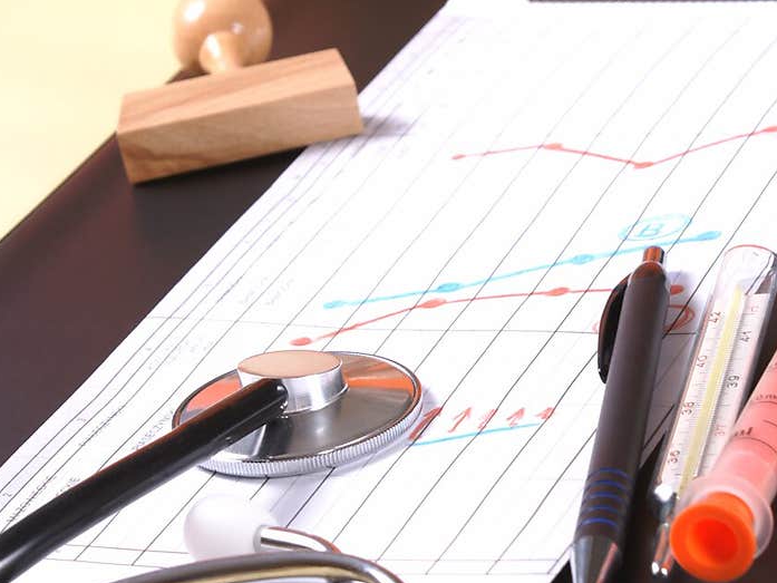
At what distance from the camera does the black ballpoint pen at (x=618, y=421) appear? about 72.8 centimeters
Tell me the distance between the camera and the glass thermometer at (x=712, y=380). about 73.9 centimeters
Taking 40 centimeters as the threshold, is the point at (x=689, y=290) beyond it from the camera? yes
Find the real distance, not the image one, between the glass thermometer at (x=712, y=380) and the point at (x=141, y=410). about 15.7 centimeters
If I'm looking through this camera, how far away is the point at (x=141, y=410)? about 78.8 centimeters
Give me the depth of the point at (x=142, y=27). about 110.9 centimeters
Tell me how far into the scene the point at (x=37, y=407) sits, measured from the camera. about 80.1 centimeters
